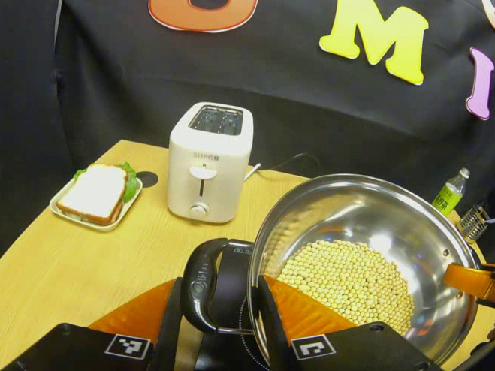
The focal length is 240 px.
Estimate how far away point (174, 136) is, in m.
0.321
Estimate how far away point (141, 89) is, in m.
0.548
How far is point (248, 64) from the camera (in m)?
0.523
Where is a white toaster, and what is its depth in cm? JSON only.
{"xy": [211, 135], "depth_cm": 33.2}
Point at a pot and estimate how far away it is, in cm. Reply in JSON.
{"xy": [354, 209], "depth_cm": 23.8}
